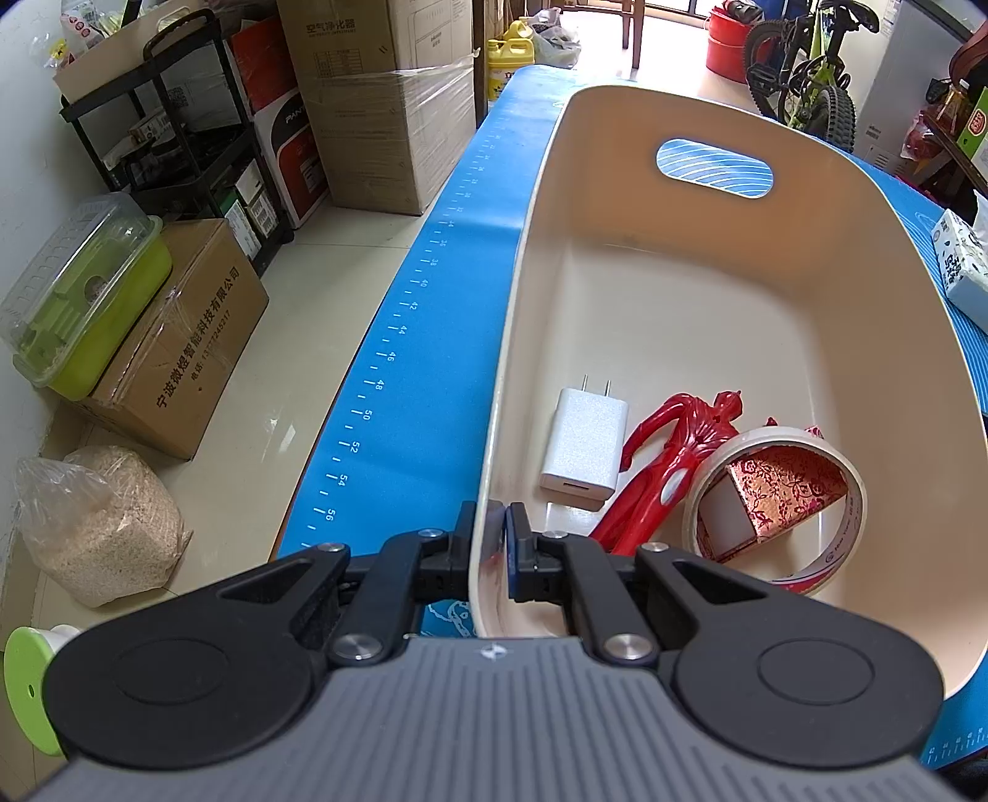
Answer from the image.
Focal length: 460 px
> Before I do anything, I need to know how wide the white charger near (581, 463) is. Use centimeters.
Approximately 3.4 centimeters
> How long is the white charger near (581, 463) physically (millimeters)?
Approximately 50 millimeters
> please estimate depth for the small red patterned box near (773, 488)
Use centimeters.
Approximately 16.5 centimeters
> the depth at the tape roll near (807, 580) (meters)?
Approximately 0.160 meters
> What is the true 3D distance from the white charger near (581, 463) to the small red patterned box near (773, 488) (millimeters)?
Approximately 87 millimeters
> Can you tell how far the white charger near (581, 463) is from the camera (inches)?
Approximately 8.1 inches
